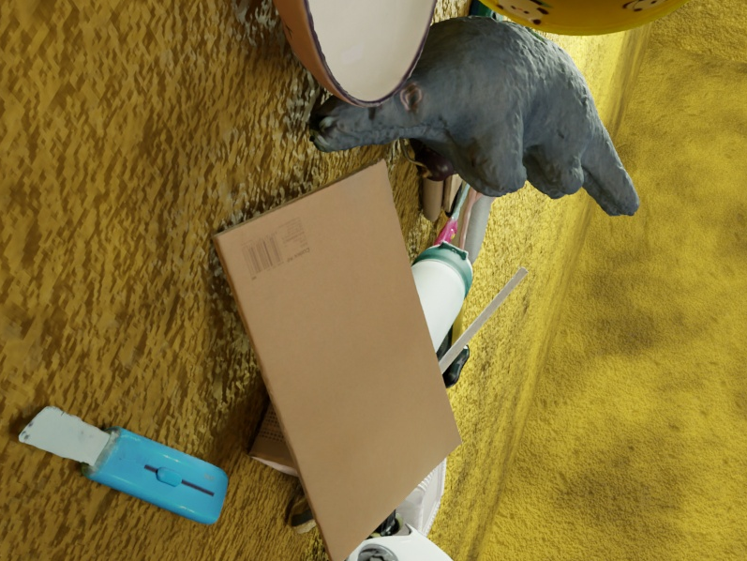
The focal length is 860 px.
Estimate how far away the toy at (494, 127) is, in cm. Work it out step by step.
Edges: (311, 114), (638, 202)
Actual span across the view ≈ 24.4 cm
Span in pixels = √((638 - 311)² + (202 - 114)²) = 339 px
Distance from the camera = focal length × actual span / span in pixels = 860 × 24.4 / 339 = 61.9 cm
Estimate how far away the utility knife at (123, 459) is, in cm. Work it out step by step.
Edges: (25, 426), (223, 505)
Actual span across the view ≈ 10.7 cm
Span in pixels = √((223 - 25)² + (505 - 426)²) = 213 px
Distance from the camera = focal length × actual span / span in pixels = 860 × 10.7 / 213 = 43.2 cm
